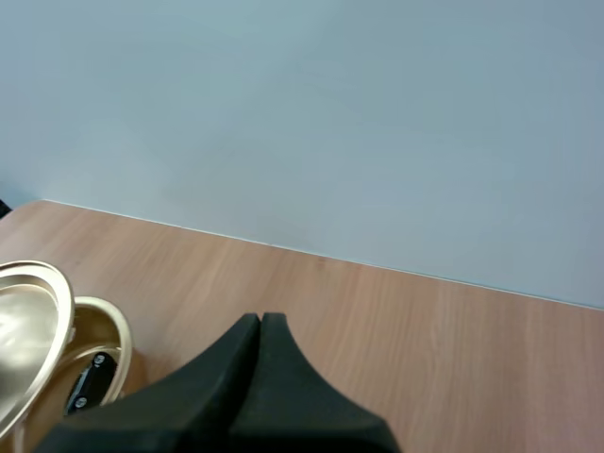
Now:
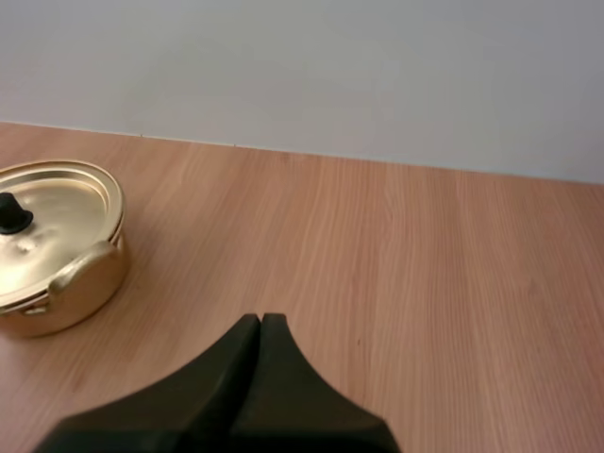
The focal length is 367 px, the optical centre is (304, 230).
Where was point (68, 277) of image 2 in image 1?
out of view
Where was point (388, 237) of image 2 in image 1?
[426, 394]
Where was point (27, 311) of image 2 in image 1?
out of view
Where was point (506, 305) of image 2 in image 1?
out of view
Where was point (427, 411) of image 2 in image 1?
out of view
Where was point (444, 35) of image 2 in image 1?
[505, 161]
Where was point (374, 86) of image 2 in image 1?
[417, 205]
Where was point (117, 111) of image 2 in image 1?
[160, 205]
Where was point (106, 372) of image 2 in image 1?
out of view
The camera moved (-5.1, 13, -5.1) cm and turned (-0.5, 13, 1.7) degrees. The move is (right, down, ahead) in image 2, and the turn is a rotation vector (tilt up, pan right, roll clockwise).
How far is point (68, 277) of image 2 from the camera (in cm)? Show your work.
Same point in image 1: out of view, so can't triangulate
Estimated depth ~ 24.6 cm
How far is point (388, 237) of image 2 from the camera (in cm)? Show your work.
Same point in image 1: (426, 394)
Lens distortion: small
Corrected for the turn = (426, 394) rotated by (0.5, -13, -1.7) degrees = (343, 380)
Disparity in y = 380 - 237 = 143 px
Pixels from centre = 380 - 230 = 150 px
Depth = (focal length * move down - pixels from centre * move ahead) / disparity = (367 * 13 - 150 * (-5.1)) / 143 = (4771 - (-765)) / 143 = 5536 / 143 = 38.7 cm
